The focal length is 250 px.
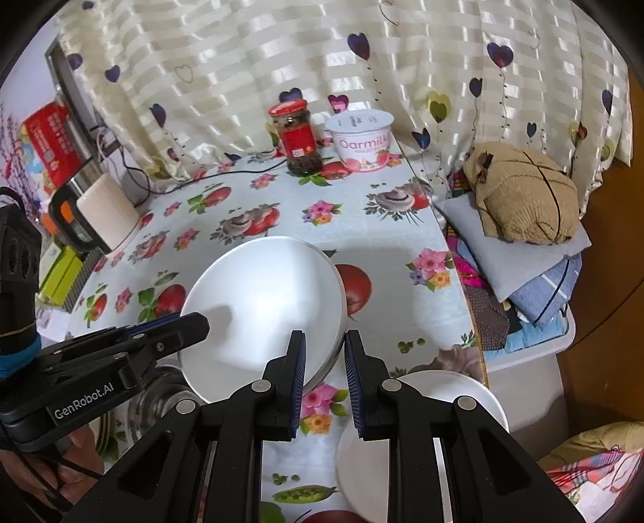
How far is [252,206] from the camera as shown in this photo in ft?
1.30

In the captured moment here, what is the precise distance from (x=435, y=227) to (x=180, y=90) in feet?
1.72

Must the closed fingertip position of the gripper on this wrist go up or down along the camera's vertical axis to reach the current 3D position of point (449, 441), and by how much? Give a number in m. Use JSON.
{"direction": "down", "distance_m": 0.017}

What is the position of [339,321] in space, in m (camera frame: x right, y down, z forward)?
(0.009, 0.023, 0.119)

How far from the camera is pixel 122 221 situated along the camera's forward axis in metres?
0.43

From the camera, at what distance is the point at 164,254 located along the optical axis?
38.1 cm

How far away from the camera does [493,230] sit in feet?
1.35

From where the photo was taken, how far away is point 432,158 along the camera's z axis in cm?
46.7

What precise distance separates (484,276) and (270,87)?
1.911ft

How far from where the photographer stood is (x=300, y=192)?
387mm

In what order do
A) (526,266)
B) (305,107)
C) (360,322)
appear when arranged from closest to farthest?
(360,322) < (305,107) < (526,266)

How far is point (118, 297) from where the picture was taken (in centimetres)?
34.9

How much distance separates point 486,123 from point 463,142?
99 millimetres

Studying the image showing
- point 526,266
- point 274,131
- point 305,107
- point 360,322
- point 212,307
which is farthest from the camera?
point 274,131

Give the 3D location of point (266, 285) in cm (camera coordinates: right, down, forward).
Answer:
(-3.8, 0.8, 17.0)

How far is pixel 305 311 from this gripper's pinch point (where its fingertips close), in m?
0.04

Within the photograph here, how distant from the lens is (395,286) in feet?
0.81

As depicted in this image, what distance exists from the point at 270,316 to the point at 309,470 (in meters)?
0.14

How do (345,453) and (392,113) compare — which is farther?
(392,113)

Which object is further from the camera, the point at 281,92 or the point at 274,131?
the point at 274,131

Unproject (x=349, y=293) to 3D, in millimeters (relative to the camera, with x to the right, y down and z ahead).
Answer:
(29, 20, 255)

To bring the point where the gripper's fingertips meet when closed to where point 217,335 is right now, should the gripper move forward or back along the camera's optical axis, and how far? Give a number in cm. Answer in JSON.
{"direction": "forward", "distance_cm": 2.7}

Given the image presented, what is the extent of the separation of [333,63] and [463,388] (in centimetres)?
53.6

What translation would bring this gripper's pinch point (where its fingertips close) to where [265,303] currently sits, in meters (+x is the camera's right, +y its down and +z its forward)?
(-0.041, -0.016, 0.043)

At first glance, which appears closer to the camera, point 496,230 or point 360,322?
point 360,322

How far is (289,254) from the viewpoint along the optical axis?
0.523 ft

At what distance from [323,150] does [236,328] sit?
1.405 feet
